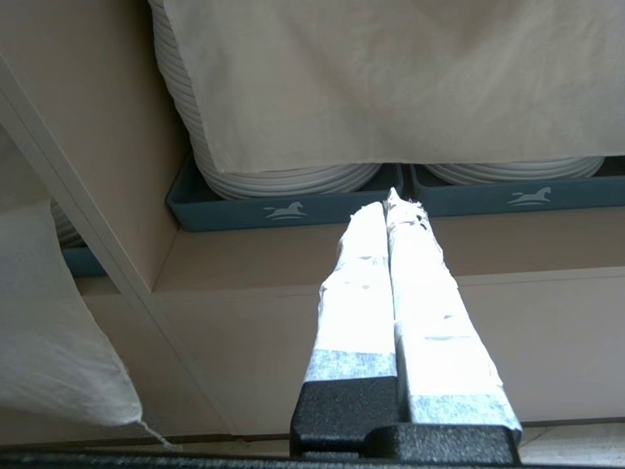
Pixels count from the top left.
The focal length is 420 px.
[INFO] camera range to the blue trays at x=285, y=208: 0.455 m
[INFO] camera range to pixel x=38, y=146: 0.326 m
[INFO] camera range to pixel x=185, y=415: 0.592 m
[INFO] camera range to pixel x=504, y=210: 0.431 m
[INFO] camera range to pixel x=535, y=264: 0.379 m
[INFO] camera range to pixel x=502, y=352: 0.454 m
